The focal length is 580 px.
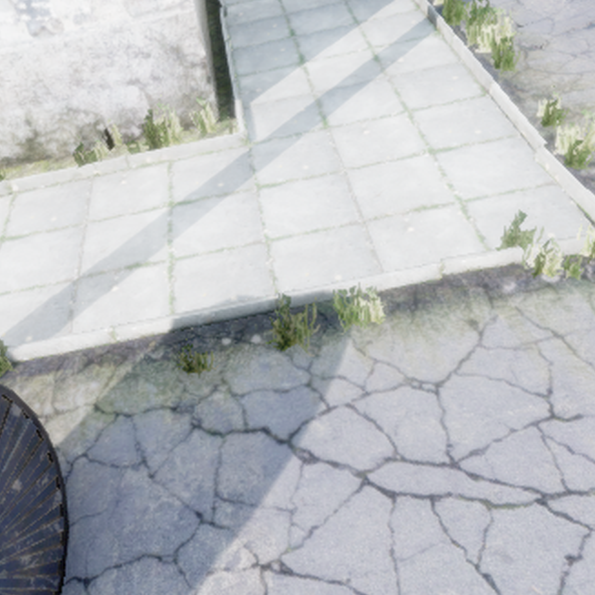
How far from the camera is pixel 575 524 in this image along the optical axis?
11.6 feet

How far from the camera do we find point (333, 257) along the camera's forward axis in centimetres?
583

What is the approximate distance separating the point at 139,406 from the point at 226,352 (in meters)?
0.88

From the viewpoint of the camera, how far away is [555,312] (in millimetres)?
4938

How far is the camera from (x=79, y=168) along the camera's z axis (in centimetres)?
752

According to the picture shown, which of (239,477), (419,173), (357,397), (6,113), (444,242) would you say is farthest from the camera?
(6,113)

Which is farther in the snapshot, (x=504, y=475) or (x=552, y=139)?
(x=552, y=139)

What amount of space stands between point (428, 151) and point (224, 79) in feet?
12.1

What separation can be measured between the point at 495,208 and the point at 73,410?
4436 millimetres

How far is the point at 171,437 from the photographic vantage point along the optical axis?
4430mm

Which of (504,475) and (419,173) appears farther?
(419,173)

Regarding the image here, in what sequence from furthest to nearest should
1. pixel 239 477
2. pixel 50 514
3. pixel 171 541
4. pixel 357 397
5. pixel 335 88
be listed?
pixel 335 88 > pixel 357 397 > pixel 239 477 > pixel 171 541 > pixel 50 514

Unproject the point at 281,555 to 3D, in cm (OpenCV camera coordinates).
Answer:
(-11, 171, 360)

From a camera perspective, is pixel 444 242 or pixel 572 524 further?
pixel 444 242

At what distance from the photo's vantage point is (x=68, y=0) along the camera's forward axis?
23.2 ft

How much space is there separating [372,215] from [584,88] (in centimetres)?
334

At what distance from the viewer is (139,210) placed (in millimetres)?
6912

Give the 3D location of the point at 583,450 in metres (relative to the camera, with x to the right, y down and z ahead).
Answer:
(1.96, 1.07, 3.94)

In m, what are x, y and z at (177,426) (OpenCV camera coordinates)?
(-0.96, 1.04, 4.51)

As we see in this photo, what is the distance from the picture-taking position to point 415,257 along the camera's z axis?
5.68 metres

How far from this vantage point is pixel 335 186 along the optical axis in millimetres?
6738

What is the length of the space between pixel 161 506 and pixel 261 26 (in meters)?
8.73

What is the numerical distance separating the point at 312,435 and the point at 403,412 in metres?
0.71
